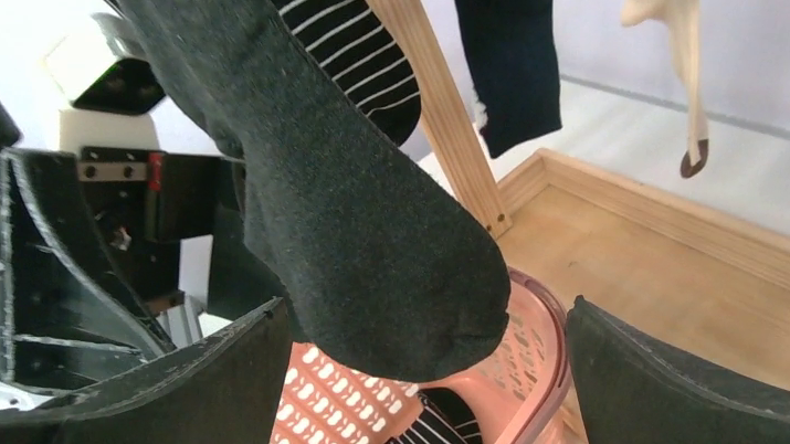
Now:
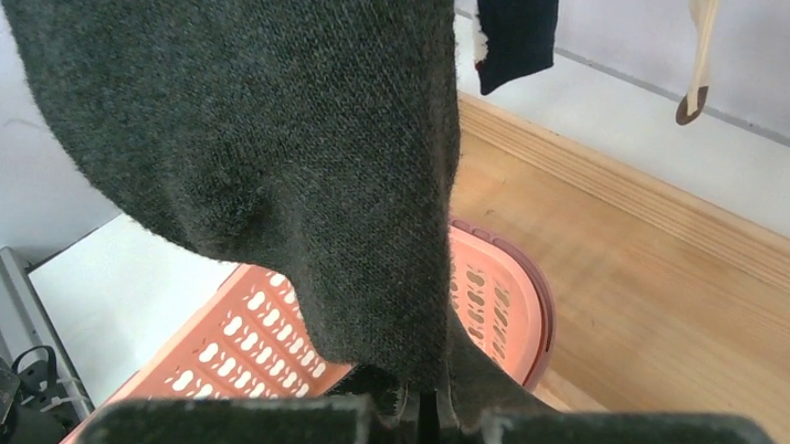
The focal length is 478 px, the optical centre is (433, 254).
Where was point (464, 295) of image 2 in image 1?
[513, 338]
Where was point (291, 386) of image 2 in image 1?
[368, 418]
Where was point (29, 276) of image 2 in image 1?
[199, 318]
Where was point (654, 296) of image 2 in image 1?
[750, 352]
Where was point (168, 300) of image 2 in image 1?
hidden
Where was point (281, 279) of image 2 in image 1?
hidden
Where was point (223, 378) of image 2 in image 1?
[304, 402]
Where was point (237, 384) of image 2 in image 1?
[316, 409]
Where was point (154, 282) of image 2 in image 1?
hidden
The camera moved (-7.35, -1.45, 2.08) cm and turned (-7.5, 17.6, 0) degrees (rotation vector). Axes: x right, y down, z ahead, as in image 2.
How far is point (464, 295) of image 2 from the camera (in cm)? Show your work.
In image 1: (513, 338)
Lens distortion: small
Corrected for the turn = (513, 338) rotated by (7.5, -17.6, 0) degrees = (365, 274)
Shift in x = 365 − 464 = -99 px
Pixels from centre = 365 − 433 = -68 px
Depth = (focal length × move right − pixels from centre × move ahead) / shift = (478 × (-7.35) − (-68) × 2.08) / (-99) = (-3513.3 − (-141.44)) / (-99) = -3371.86 / (-99) = 34.1 cm
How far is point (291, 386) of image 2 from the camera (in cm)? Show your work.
In image 1: (368, 418)
Lens distortion: small
Corrected for the turn = (368, 418) rotated by (7.5, -17.6, 0) degrees = (212, 362)
Shift in x = 212 − 291 = -79 px
Pixels from centre = 212 − 433 = -221 px
Depth = (focal length × move right − pixels from centre × move ahead) / shift = (478 × (-7.35) − (-221) × 2.08) / (-79) = (-3513.3 − (-459.68)) / (-79) = -3053.62 / (-79) = 38.7 cm
